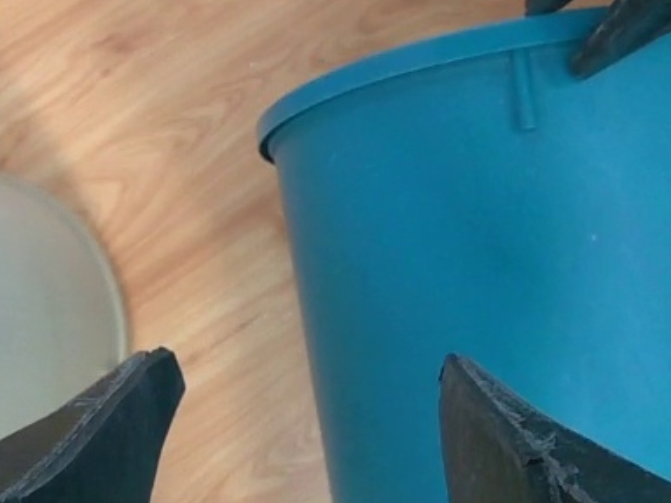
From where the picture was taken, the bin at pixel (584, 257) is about two hundred forty-nine millimetres away.
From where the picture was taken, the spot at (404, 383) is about two hundred seventy-five millimetres away.
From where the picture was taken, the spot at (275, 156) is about three hundred twenty-eight millimetres away.
